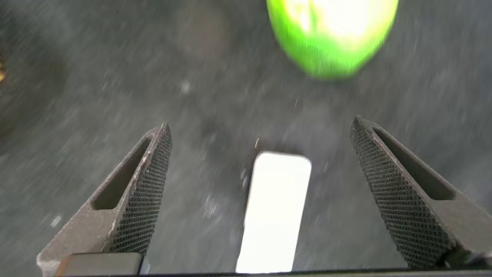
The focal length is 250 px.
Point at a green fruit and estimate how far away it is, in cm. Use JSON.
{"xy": [330, 31], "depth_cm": 11.6}
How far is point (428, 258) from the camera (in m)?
0.07
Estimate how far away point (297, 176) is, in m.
0.17
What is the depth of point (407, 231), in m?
0.08
